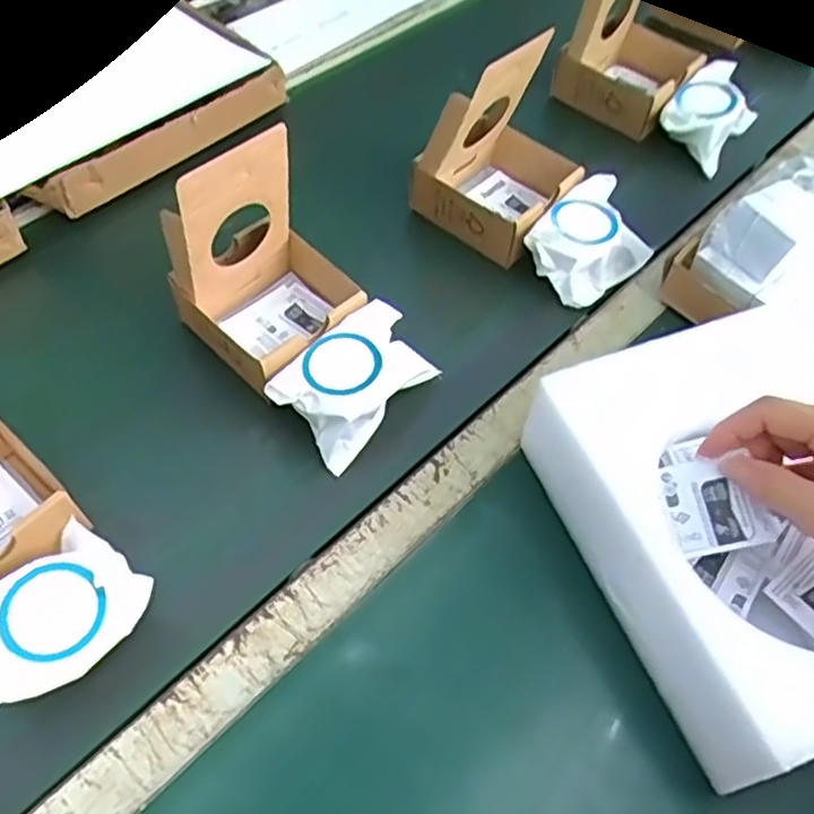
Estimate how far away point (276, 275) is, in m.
0.46
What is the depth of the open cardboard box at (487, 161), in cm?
59.3
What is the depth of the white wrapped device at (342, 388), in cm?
51.9
